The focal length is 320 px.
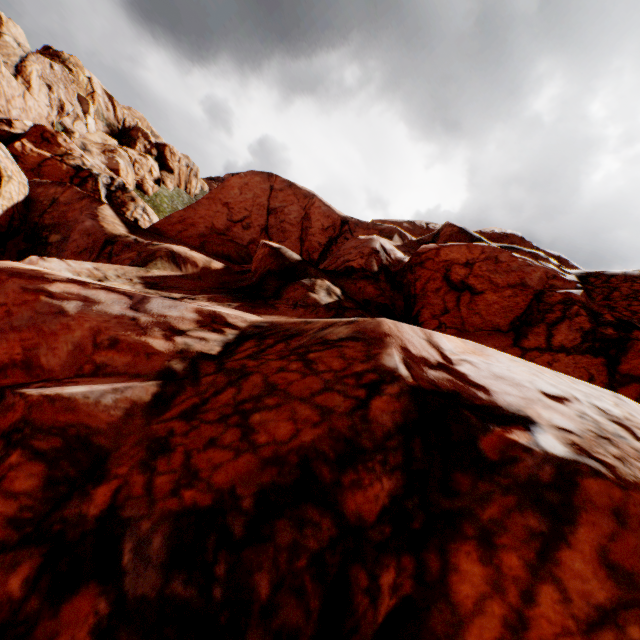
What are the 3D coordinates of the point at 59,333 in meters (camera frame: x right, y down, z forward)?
(-4.21, 0.22, 5.17)

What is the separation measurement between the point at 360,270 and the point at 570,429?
13.8 meters

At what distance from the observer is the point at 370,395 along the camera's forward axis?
387 cm

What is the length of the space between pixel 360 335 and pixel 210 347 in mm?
2627

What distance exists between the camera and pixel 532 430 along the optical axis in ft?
12.4

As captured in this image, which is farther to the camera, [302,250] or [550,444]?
[302,250]

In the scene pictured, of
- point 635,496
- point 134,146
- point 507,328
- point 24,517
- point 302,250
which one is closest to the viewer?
point 635,496

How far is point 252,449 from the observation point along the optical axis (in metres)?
3.54

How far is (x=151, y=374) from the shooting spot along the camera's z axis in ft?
16.3

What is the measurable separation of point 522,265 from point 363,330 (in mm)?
11753

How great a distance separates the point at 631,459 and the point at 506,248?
25.1 meters

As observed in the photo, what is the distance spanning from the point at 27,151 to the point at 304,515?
32.9 metres

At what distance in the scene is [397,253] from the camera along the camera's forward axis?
19.2 metres

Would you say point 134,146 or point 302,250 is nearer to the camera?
point 302,250

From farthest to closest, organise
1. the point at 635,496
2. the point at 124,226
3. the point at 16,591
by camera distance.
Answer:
the point at 124,226
the point at 635,496
the point at 16,591

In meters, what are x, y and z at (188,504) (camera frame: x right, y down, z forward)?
(-1.31, 1.84, 3.20)

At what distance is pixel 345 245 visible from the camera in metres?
20.3

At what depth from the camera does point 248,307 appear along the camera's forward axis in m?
12.7

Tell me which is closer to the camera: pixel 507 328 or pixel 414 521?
pixel 414 521

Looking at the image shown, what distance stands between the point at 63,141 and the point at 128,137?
2897cm

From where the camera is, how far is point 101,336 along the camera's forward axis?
5.14 meters

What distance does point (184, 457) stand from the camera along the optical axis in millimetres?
3693

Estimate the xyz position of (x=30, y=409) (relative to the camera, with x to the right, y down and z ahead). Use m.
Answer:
(-3.59, 1.11, 3.97)
